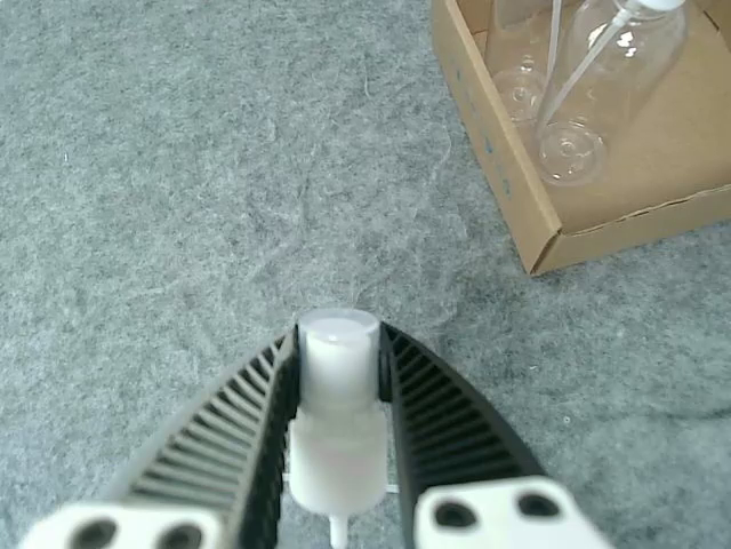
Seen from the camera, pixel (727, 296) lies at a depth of 24.8 centimeters.
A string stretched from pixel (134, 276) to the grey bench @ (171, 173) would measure 6.6 centimeters.
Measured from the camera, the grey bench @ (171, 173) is 31.0 centimeters away.
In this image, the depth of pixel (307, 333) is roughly 12.9 centimeters.
